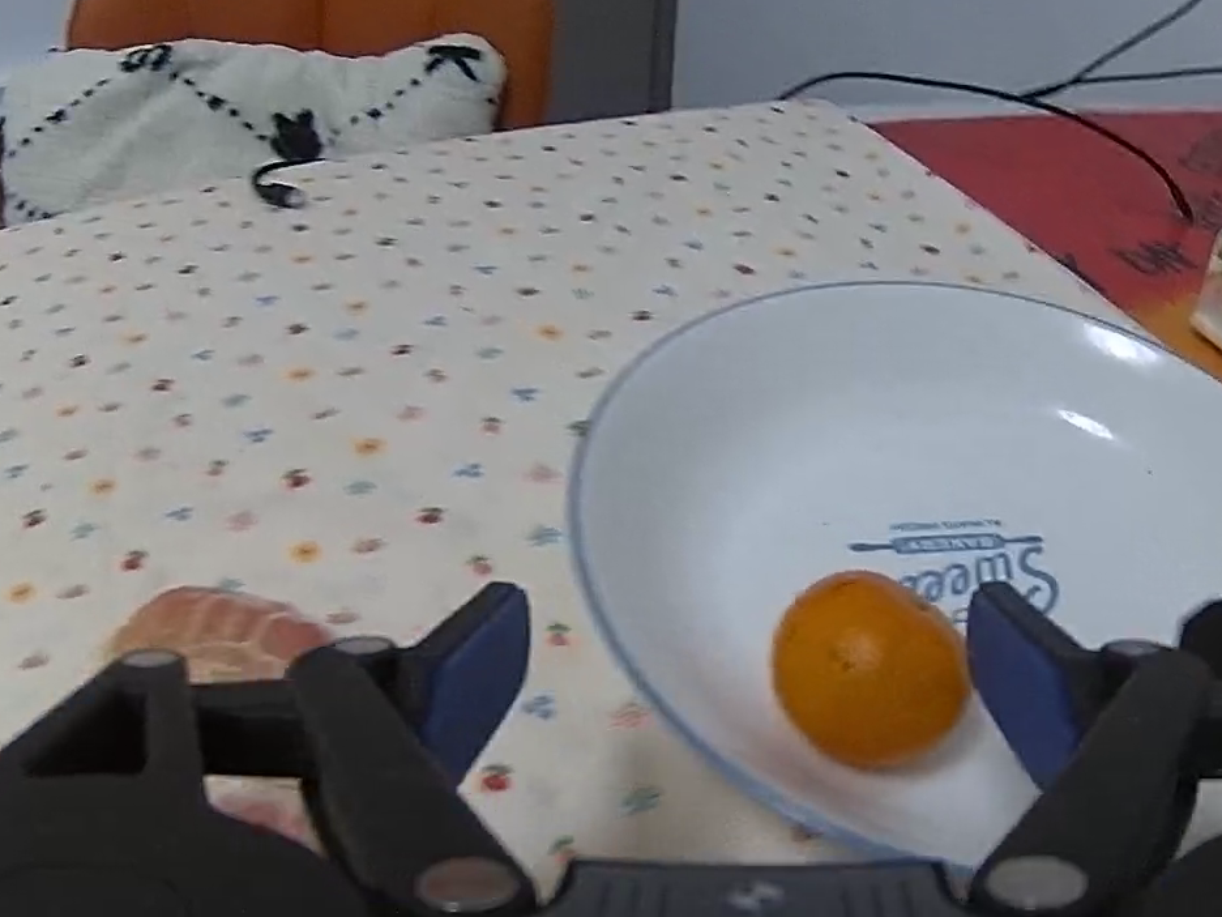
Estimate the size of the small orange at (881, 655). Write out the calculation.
True size ≈ 3.7 cm
Edges: (804, 734), (931, 606)
Apparent size = √((931 - 804)² + (734 - 606)²) = 180 px
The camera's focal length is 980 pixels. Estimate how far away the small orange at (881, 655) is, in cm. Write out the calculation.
Distance from the camera = focal length · true size / apparent size = 980 · 3.7 / 180 = 20.1 cm
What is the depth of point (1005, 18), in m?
1.065
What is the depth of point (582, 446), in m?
0.229
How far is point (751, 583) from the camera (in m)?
0.243
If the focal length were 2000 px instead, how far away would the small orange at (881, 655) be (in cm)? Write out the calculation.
Distance from the camera = focal length · true size / apparent size = 2000 · 3.7 / 180 = 41.1 cm
